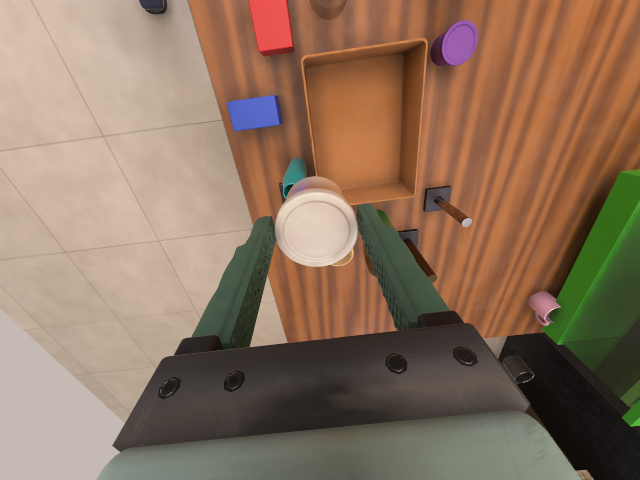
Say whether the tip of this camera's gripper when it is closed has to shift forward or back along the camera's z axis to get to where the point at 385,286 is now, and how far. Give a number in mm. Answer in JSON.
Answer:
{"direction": "back", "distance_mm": 64}

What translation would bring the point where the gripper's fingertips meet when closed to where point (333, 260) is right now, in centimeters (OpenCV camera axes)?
(1.3, 2.8, 0.5)

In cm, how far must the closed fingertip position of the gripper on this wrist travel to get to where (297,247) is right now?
2.2

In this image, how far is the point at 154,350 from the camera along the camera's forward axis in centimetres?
200.4

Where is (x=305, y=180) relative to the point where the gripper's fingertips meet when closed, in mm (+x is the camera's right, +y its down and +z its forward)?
(-8, -33, 18)

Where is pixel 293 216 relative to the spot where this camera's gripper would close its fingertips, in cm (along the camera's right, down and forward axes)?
(-1.4, -0.2, -1.2)

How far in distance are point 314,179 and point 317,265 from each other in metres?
0.065

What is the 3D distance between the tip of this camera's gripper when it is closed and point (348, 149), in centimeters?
42.3

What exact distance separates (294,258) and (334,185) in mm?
64

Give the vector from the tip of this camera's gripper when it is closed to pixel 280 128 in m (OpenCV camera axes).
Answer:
(-0.082, -0.226, 0.350)

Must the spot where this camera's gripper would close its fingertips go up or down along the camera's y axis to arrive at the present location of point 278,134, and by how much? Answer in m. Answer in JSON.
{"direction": "up", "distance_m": 0.216}

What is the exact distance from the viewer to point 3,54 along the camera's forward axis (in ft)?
3.362

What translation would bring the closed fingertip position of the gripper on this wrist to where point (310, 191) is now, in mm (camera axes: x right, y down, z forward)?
(-3, -17, -18)

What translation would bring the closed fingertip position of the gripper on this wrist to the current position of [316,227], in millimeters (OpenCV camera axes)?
(1, 5, -7)

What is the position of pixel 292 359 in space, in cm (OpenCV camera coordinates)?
(-0.7, 2.9, 5.8)

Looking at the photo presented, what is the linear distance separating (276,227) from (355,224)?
0.052 meters

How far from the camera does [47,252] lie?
1.510 meters

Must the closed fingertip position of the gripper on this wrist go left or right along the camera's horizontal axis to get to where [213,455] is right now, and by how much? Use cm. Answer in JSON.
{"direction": "left", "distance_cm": 1.6}

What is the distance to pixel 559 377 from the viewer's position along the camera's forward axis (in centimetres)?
159.6

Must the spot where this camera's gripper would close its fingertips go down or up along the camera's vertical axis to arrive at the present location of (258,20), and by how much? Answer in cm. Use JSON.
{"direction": "up", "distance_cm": 34.3}
